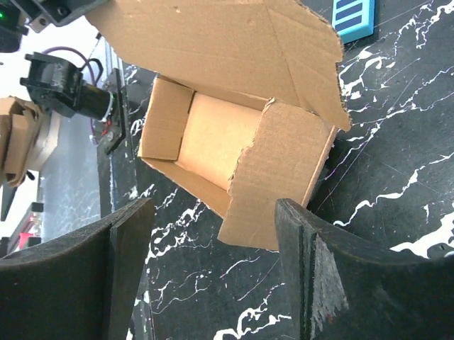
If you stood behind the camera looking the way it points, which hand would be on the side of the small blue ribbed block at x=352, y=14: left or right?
right
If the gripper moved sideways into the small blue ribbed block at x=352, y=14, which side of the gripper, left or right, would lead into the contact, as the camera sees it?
right
